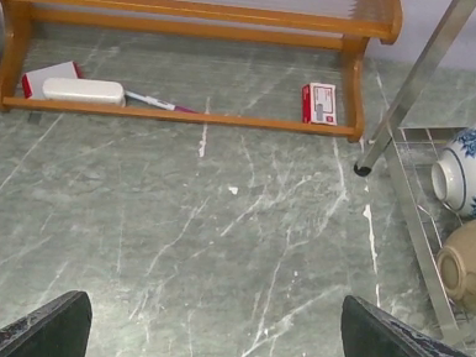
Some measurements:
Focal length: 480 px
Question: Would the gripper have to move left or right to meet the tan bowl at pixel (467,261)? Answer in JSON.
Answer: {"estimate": "right"}

